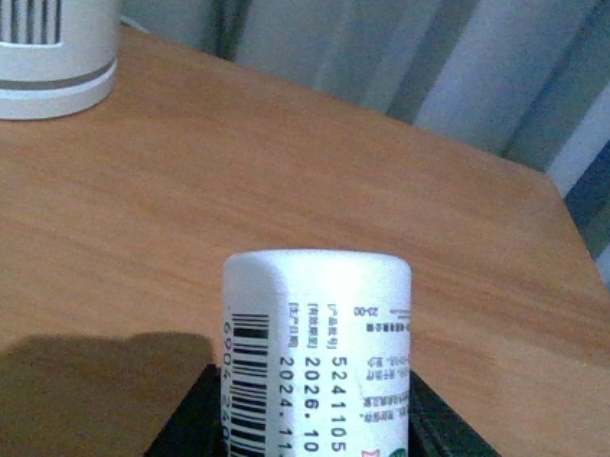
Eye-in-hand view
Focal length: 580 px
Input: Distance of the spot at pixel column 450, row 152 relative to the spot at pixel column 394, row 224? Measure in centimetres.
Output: About 12.4 centimetres.
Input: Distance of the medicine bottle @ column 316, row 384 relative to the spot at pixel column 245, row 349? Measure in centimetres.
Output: About 1.1 centimetres.
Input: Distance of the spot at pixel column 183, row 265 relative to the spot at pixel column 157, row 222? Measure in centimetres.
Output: About 2.8 centimetres.
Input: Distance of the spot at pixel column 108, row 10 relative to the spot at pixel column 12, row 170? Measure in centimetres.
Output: About 9.3 centimetres.
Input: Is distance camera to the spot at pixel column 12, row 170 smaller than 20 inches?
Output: yes
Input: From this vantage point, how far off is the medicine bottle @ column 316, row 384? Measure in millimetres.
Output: It's 75 millimetres away.
